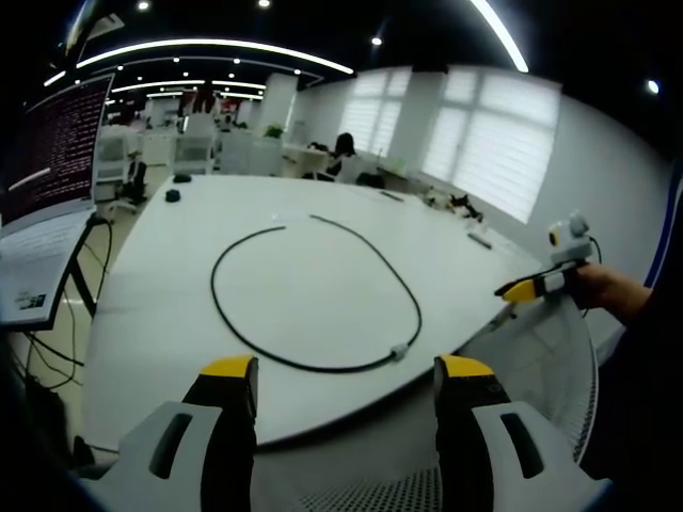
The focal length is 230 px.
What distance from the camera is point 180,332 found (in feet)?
0.839

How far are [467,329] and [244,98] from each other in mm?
6972

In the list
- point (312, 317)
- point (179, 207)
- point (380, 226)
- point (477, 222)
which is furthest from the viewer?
point (477, 222)

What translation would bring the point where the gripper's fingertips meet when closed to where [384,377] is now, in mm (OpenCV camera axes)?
(56, 117, 182)

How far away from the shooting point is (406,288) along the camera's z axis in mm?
525

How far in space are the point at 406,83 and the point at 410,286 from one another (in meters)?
3.427

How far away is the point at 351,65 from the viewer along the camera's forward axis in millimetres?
3239

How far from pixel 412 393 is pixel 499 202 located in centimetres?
237.3

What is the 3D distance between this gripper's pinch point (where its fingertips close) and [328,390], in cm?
18.6

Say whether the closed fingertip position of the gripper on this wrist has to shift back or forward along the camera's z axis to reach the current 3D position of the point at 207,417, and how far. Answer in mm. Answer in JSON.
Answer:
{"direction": "back", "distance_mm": 68}

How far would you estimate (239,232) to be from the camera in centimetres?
55.1

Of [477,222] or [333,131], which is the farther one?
[333,131]

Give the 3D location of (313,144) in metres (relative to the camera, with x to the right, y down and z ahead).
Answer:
(-0.495, -1.802, 3.249)

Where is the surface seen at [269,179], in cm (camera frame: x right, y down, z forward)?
(-39.4, -41.2, 109.5)

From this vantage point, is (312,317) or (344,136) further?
(344,136)

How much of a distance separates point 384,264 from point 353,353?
0.321m

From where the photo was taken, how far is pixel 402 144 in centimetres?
276.2

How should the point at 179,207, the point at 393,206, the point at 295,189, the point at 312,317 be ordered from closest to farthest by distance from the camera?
the point at 312,317, the point at 179,207, the point at 295,189, the point at 393,206

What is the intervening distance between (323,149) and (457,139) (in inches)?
79.34

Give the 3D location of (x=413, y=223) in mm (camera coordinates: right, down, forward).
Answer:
(330, -166, 1039)

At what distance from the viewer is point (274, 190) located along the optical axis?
3.106 ft

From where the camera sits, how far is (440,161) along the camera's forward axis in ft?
7.868

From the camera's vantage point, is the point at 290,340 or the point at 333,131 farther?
the point at 333,131

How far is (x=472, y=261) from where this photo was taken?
32.38 inches

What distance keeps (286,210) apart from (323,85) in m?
4.996

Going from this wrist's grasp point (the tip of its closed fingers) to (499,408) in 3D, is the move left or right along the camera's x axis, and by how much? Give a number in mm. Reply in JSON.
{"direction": "right", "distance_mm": 52}

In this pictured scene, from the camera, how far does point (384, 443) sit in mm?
204
